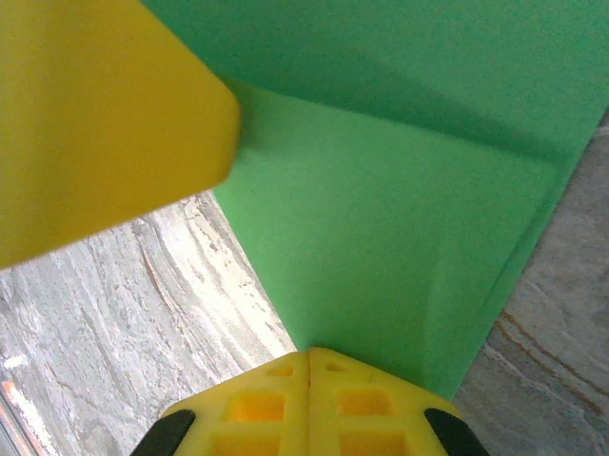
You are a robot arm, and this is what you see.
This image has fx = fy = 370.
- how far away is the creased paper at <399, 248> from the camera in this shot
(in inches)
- Somewhere near 3.0 in.
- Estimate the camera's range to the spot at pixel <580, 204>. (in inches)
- It's 2.4 in away.
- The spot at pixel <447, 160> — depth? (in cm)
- Its depth is about 6.8 cm.
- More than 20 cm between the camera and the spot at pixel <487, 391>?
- No
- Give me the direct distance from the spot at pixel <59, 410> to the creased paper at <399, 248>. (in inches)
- About 8.4 in.
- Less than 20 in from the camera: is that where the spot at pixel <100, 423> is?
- Yes
